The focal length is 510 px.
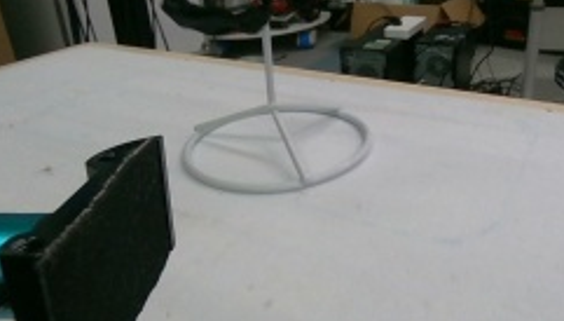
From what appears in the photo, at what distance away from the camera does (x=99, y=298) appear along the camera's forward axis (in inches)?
2.98

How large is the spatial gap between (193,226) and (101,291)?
0.727ft

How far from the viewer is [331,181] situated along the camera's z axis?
32.5cm

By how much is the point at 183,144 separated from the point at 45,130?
137 millimetres

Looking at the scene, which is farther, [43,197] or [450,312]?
[43,197]

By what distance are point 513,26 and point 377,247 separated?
111.65 inches

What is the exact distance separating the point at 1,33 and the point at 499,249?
211.4cm

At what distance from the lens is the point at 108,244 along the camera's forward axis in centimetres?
7.9

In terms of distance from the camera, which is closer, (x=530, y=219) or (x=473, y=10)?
(x=530, y=219)

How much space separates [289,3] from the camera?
3194 mm

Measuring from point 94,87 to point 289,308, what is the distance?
400 millimetres

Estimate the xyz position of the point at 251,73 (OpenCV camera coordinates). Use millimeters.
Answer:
(-31, -93, 546)

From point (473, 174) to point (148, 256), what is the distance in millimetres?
266

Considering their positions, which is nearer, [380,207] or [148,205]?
[148,205]

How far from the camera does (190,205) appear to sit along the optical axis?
1.038 feet

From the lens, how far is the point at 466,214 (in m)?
0.280

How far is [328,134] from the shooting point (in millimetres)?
390

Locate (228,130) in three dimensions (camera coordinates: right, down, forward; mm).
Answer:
(-42, -25, 413)

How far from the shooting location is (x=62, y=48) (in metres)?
2.295

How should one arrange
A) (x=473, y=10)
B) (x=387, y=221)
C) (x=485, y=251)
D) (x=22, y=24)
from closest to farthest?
(x=485, y=251) < (x=387, y=221) < (x=22, y=24) < (x=473, y=10)

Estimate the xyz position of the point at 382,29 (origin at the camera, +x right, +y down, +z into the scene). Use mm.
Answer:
(368, -477, 1813)

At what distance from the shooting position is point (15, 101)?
0.527 metres

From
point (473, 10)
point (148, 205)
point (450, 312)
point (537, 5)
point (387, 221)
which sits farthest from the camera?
point (473, 10)
